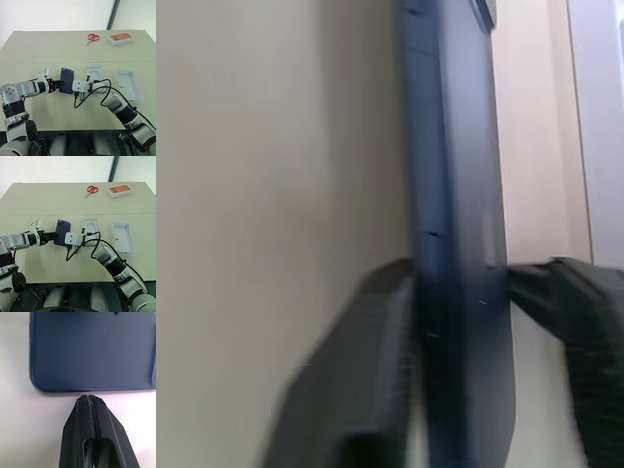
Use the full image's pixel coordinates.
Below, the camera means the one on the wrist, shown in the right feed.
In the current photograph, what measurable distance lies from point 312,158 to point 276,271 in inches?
1.05

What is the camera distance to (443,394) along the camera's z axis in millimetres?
87

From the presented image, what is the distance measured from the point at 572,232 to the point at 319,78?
142mm

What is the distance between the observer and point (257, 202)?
10.7 centimetres

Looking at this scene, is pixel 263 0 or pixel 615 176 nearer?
pixel 263 0

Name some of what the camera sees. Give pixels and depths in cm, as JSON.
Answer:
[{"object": "phone", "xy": [458, 307], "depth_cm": 8.7}]

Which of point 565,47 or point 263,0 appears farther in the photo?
point 565,47

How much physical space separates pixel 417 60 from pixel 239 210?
0.046 m

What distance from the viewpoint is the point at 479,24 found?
0.391 feet

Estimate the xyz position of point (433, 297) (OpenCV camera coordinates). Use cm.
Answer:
(0.7, 1.1, 8.6)

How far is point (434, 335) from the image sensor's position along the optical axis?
8.6cm

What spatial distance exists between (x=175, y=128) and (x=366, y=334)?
56mm

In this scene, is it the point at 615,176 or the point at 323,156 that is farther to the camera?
the point at 615,176

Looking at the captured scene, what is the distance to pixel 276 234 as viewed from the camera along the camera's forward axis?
10.9 centimetres

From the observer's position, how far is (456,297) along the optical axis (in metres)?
0.087

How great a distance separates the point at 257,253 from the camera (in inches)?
4.17

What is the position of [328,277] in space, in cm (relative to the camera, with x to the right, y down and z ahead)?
(-1.4, 1.0, 11.8)

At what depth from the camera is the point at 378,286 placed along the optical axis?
81mm
